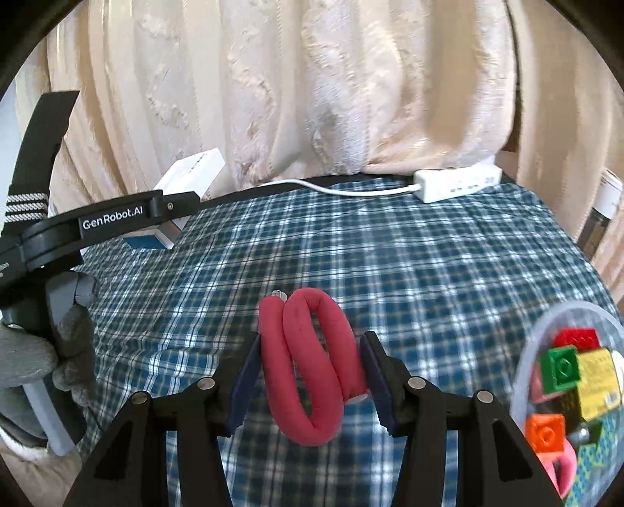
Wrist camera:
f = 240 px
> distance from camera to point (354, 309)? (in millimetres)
222 mm
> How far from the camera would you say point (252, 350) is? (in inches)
3.6 in
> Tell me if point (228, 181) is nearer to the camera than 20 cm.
No
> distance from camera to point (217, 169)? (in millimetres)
189 mm
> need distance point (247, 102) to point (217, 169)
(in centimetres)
23.6 cm
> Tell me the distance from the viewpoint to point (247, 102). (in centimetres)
31.9 cm
